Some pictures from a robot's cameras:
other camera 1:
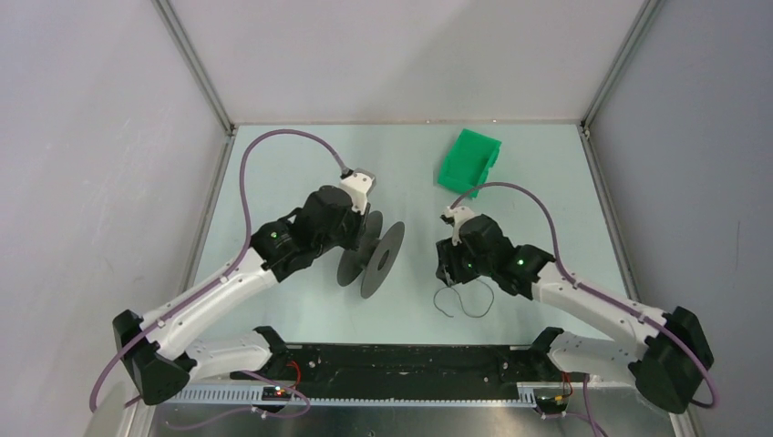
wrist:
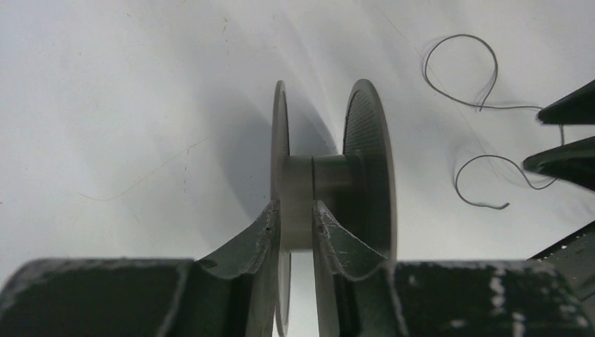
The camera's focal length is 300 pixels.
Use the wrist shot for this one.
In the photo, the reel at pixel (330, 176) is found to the right of the gripper.
